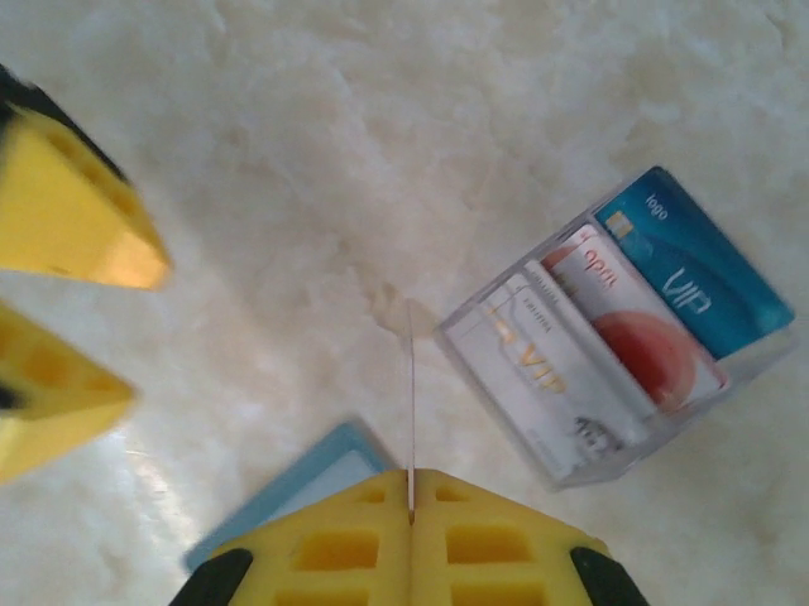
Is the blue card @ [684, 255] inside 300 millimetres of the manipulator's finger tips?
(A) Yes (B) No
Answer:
(A) Yes
